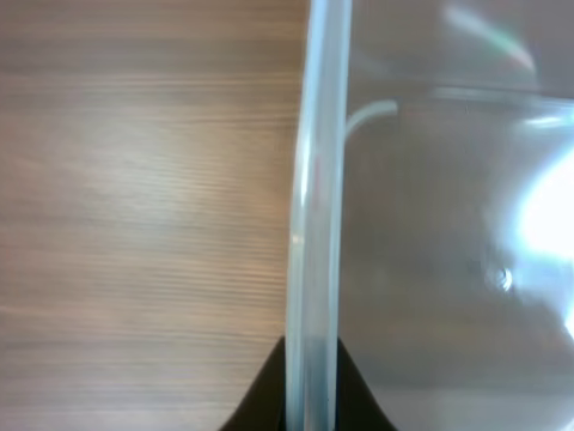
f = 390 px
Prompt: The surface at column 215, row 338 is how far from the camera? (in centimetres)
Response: About 18.3 centimeters.

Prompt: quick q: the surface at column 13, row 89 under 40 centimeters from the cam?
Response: Yep.

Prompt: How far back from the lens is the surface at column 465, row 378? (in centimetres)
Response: About 17.1 centimeters.

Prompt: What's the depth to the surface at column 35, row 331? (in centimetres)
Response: About 18.2 centimeters.

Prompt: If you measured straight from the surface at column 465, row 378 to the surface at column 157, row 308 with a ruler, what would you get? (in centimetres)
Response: About 14.5 centimeters.

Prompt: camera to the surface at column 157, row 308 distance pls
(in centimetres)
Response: About 18.2 centimeters.

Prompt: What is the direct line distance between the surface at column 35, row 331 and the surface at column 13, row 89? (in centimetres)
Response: About 10.8 centimeters.

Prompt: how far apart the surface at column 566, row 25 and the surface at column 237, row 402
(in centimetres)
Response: About 22.6 centimeters.

